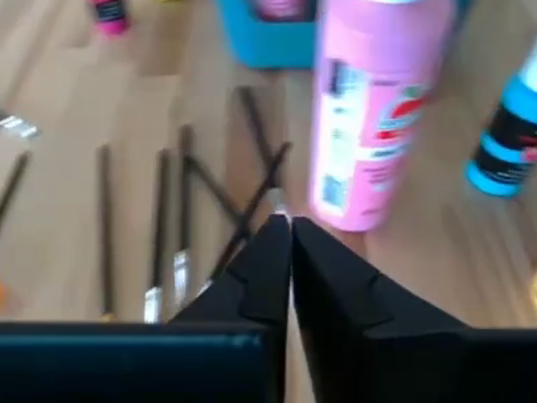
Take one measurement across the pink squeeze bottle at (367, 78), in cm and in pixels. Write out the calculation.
Real size ≈ 4.8 cm
Endpoints: (317, 75), (433, 82)
Size in pixels = √((433 − 317)² + (82 − 75)²) = 116 px
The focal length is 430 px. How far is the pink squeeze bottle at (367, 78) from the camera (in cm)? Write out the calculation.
Distance from the camera = focal length × real size / size in pixels = 430 × 4.8 / 116 = 17.8 cm
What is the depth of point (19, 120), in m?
0.333
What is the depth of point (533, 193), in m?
0.263
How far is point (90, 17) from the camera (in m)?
0.425
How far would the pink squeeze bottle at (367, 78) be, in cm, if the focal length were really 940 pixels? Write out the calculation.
Distance from the camera = focal length × real size / size in pixels = 940 × 4.8 / 116 = 38.9 cm
